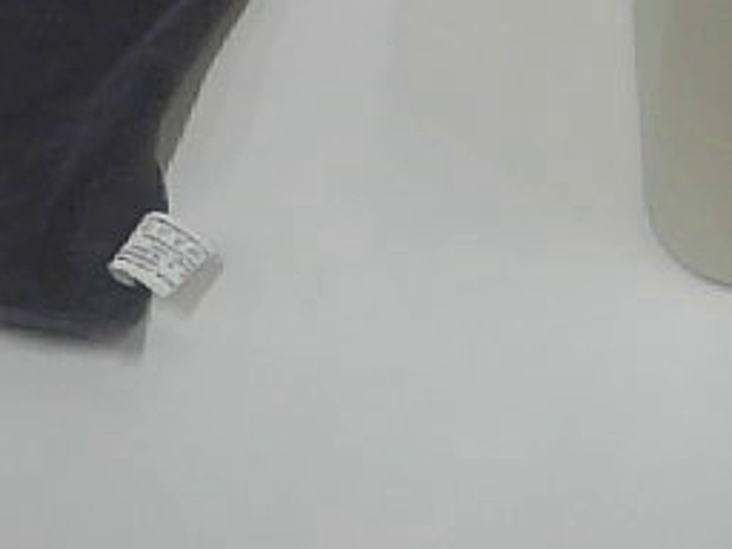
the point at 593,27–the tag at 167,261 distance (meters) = 0.18
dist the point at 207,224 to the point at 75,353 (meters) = 0.06
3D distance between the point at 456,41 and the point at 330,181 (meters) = 0.08
